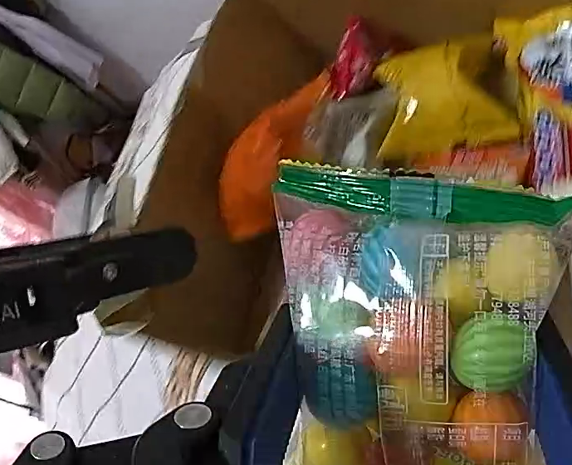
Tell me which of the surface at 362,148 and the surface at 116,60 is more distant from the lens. surface at 116,60
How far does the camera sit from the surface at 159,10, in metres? 1.595
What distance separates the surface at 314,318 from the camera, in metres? 0.105
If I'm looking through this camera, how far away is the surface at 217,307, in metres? 0.326
